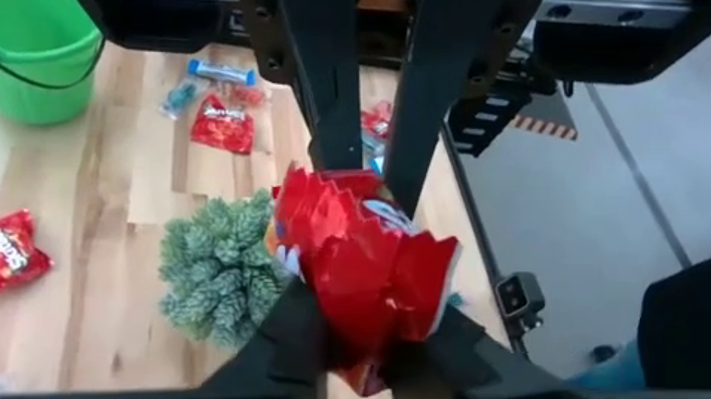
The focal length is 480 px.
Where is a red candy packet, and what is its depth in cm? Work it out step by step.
Location: (224, 129)
Edge pixels: (198, 116), (252, 132)
Span in the image = √((252 − 198)² + (132 − 116)²) = 56 px
Actual span ≈ 7.3 cm
Depth = focal length × actual span / span in the image = 480 × 7.3 / 56 = 62.6 cm
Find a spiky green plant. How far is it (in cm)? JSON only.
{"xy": [224, 276], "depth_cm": 39.4}
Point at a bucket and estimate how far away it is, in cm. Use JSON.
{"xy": [0, 9], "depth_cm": 54.1}
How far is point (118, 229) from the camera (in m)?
0.522
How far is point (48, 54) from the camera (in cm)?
45.3
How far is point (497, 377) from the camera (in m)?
0.062
